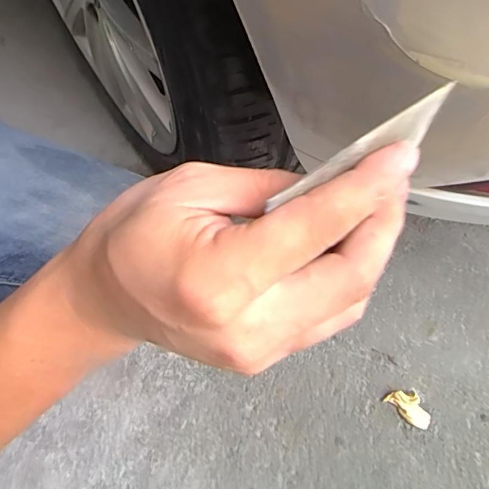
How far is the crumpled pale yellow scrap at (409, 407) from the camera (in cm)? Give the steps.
Endpoints: (387, 393), (428, 428)
Actual size ≈ 5.9 cm
Apparent size = √((428 − 387)² + (428 − 393)²) = 54 px
Focal length ≈ 420 px
Depth = focal length × actual size / apparent size = 420 × 5.9 / 54 = 45.9 cm
